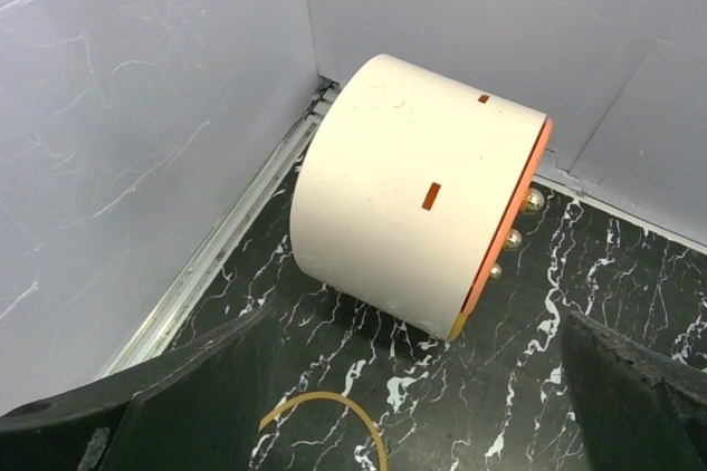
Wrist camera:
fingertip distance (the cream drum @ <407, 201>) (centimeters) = 23.9
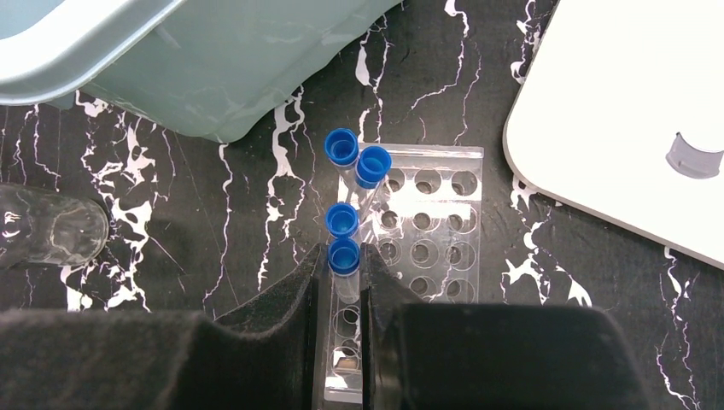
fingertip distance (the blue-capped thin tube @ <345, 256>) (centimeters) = 0.7
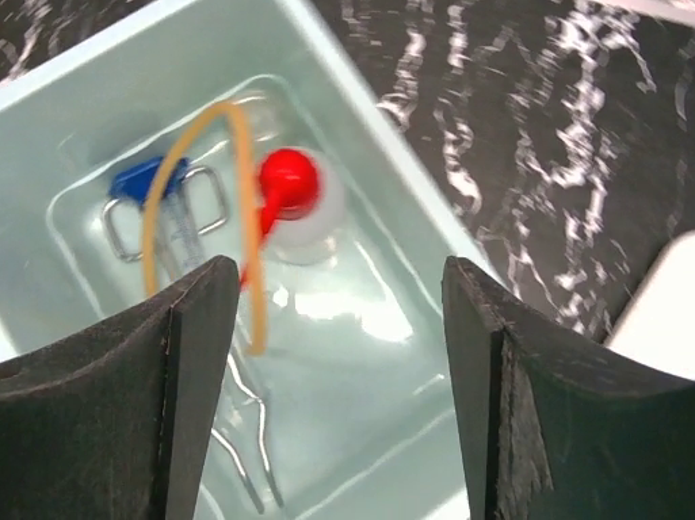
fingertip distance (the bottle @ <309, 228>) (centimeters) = 15.0
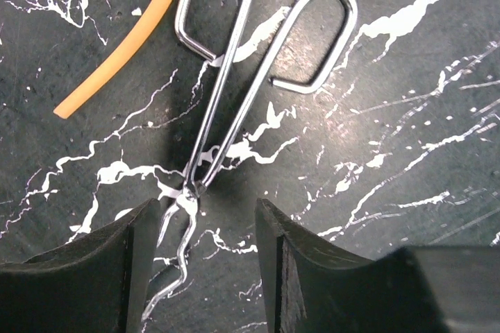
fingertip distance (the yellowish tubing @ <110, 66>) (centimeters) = 8.1
